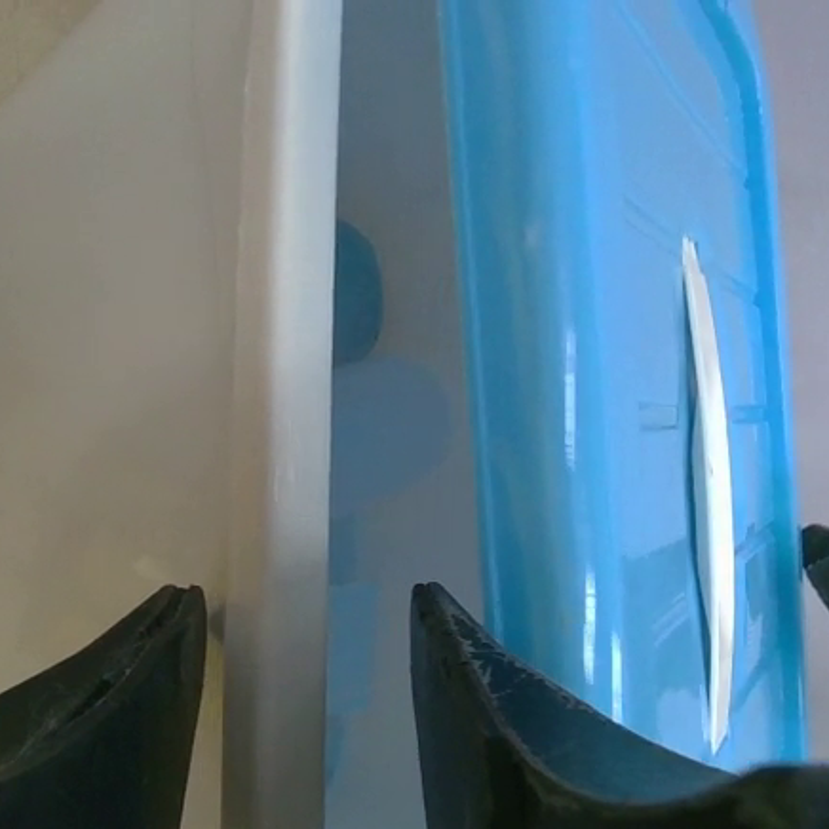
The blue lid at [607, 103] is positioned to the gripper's right.
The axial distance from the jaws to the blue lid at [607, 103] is 8 centimeters.
